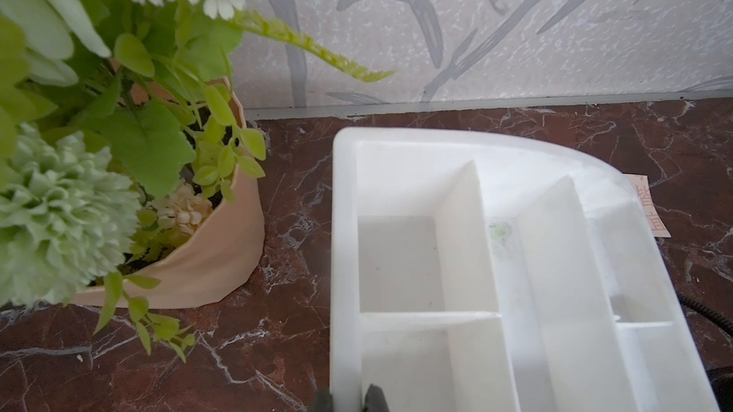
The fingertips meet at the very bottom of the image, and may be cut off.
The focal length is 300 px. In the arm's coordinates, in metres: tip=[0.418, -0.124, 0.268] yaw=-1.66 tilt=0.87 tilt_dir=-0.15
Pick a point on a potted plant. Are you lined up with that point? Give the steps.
Potted plant: at (92, 152)
Going straight down, the gripper lands at: (350, 403)
Gap right in the image ≈ -0.097 m
Gap up in the image ≈ 0.079 m
Image right, in the arm's axes = (cos(yaw), sin(yaw)) = (cos(-1.66), sin(-1.66)) = (-0.089, -0.996)
Image up, in the arm's axes = (-sin(yaw), cos(yaw)) = (0.996, -0.089)
Move = gap right × image right + gap up × image up = -0.097 × (-0.089, -0.996) + 0.079 × (0.996, -0.089) = (0.087, 0.090) m
Target = tip + move = (0.418, -0.124) + (0.087, 0.090) = (0.505, -0.034) m
Distance to move = √(0.087² + 0.090²) = 0.125 m
Lined up (within 0.02 m)? 0.125 ≥ 0.02, so no
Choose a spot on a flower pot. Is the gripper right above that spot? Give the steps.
Flower pot: at (209, 266)
Going straight down, the gripper lands at: (350, 403)
Gap right in the image ≈ -0.098 m
Gap up in the image ≈ 0.077 m
Image right, in the arm's axes = (cos(yaw), sin(yaw)) = (cos(-1.66), sin(-1.66)) = (-0.089, -0.996)
Image up, in the arm's axes = (-sin(yaw), cos(yaw)) = (0.996, -0.089)
Move = gap right × image right + gap up × image up = -0.098 × (-0.089, -0.996) + 0.077 × (0.996, -0.089) = (0.085, 0.091) m
Target = tip + move = (0.418, -0.124) + (0.085, 0.091) = (0.503, -0.033) m
Distance to move = √(0.085² + 0.091²) = 0.125 m
Lined up (within 0.02 m)? 0.125 ≥ 0.02, so no
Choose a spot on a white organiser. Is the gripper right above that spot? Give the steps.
White organiser: at (484, 354)
Going straight down, the gripper lands at: (350, 403)
Gap right in the image ≈ 0.059 m
Gap up in the image ≈ 0.014 m
Image right, in the arm's axes = (cos(yaw), sin(yaw)) = (cos(-1.66), sin(-1.66)) = (-0.089, -0.996)
Image up, in the arm's axes = (-sin(yaw), cos(yaw)) = (0.996, -0.089)
Move = gap right × image right + gap up × image up = 0.059 × (-0.089, -0.996) + 0.014 × (0.996, -0.089) = (0.009, -0.060) m
Target = tip + move = (0.418, -0.124) + (0.009, -0.060) = (0.427, -0.184) m
Distance to move = √(0.009² + (-0.060)²) = 0.061 m
Lined up (within 0.02 m)? 0.061 ≥ 0.02, so no
